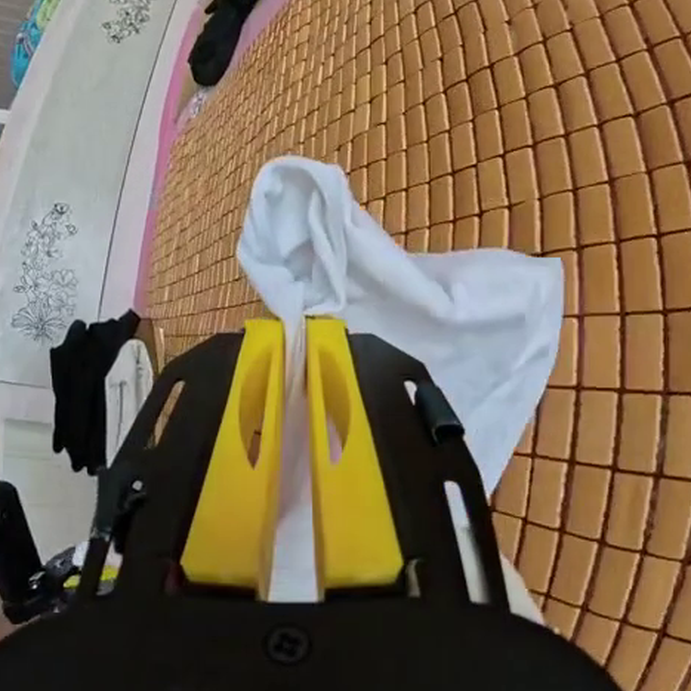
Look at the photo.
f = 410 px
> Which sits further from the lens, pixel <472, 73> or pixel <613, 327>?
Pixel <472, 73>
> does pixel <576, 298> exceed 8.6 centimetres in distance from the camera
Yes
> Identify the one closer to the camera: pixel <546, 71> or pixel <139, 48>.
Pixel <546, 71>
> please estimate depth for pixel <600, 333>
About 19.4 centimetres
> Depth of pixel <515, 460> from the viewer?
About 22.3 centimetres
